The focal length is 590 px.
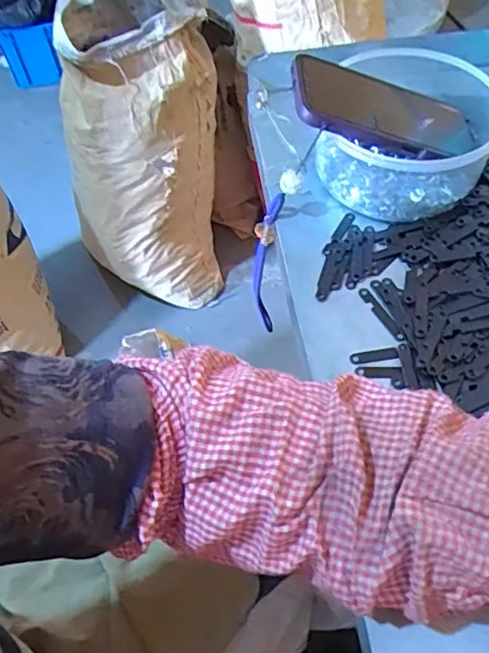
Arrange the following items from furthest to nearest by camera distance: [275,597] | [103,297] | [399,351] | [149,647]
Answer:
1. [103,297]
2. [275,597]
3. [149,647]
4. [399,351]

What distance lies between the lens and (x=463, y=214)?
471mm

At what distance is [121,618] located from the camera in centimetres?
48.1

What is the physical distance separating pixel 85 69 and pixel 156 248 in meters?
0.40

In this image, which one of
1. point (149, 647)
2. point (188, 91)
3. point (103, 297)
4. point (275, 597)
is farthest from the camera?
point (103, 297)

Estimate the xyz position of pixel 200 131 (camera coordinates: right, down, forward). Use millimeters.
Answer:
(-91, -404, 1211)

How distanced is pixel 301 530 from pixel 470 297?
22.3 cm

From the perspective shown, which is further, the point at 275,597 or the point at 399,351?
the point at 275,597

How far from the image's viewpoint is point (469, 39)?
588 mm

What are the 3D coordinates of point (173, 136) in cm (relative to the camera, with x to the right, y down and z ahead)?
(-14.4, -38.3, 117.5)

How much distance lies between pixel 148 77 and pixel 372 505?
1.02 metres

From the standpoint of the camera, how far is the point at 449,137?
1.731 feet

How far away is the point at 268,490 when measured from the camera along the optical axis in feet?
0.96

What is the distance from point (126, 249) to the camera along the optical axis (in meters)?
1.30

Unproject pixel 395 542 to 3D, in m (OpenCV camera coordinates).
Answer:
(0.070, 0.100, 0.273)

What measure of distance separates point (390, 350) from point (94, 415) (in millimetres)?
218

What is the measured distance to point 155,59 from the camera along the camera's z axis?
42.13 inches

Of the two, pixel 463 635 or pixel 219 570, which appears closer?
pixel 463 635

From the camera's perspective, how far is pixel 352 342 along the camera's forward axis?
41.4cm

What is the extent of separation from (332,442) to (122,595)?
0.28m

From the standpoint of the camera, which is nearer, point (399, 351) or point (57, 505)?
point (57, 505)

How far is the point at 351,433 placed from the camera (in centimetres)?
29.9

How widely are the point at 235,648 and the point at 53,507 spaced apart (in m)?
0.39
